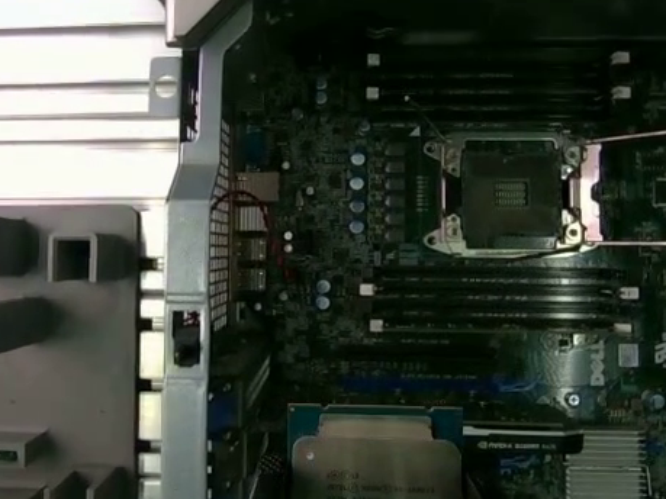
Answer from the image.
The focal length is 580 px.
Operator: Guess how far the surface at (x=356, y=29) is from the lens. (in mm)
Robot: Around 325 mm.
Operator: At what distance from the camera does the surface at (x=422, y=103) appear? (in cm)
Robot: Around 34.7 cm.
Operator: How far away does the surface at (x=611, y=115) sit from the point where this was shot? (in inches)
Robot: Around 13.6 in.
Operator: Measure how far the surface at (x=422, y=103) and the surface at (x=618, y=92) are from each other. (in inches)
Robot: Around 4.3 in.
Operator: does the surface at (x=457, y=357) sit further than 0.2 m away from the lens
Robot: Yes.
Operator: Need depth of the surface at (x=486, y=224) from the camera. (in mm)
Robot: Around 348 mm.
